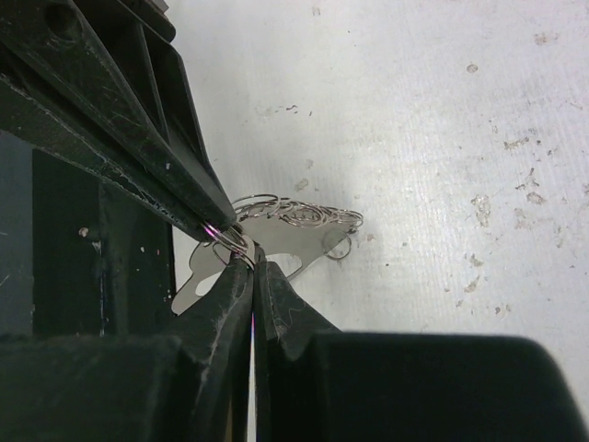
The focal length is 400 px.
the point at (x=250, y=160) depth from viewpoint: 31 centimetres
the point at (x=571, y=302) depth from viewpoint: 26 centimetres
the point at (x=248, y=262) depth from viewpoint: 15 centimetres
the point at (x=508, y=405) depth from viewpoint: 3 centimetres
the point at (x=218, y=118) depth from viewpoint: 32 centimetres
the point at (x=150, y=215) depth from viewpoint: 32 centimetres
